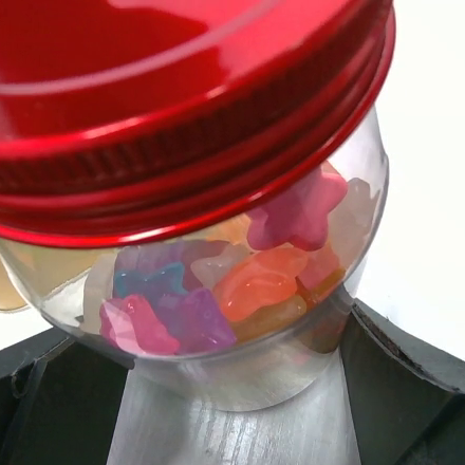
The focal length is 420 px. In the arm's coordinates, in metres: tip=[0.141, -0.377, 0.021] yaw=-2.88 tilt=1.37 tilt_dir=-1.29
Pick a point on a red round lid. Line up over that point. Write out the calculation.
Red round lid: at (94, 122)
Where the gripper would land: (240, 315)
Error right in the picture ~ 0.003 m
Error up in the picture ~ -0.025 m (measured parallel to the ground, though from here the point appears above the landing spot)
Picture right, in the arm's axes = (cos(yaw), sin(yaw)) = (cos(-2.88), sin(-2.88)) = (-0.966, -0.259)
Picture up, in the arm's axes = (-sin(yaw), cos(yaw)) = (0.259, -0.966)
Move = error right * picture right + error up * picture up = 0.003 * (-0.966, -0.259) + (-0.025) * (0.259, -0.966) = (-0.009, 0.023) m
New position = tip + move = (0.141, -0.377) + (-0.009, 0.023) = (0.132, -0.354) m
Distance to move = sqrt((-0.009)**2 + 0.023**2) = 0.025 m
Lined up before the move (within 0.02 m)? 0.025 >= 0.02, so no
